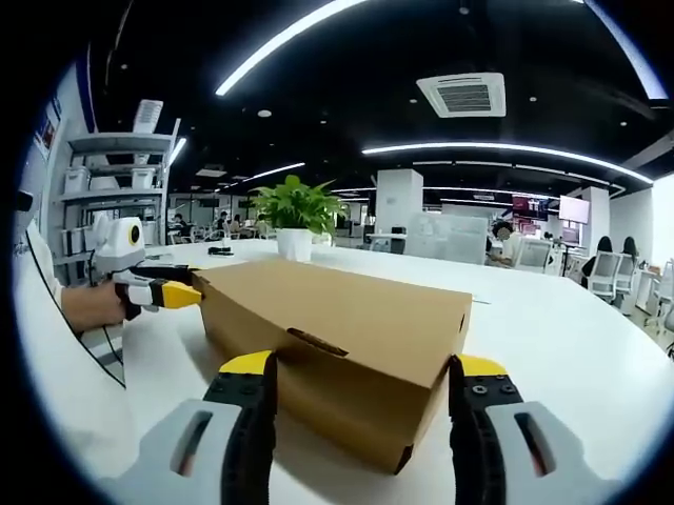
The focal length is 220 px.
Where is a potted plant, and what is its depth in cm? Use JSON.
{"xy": [298, 209], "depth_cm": 78.0}
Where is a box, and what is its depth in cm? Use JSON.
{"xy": [365, 344], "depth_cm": 10.1}
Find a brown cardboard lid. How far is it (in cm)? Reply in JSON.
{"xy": [396, 328], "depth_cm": 11.8}
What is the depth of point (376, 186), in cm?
540.7
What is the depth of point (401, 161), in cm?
487.1
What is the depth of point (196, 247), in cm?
107.4
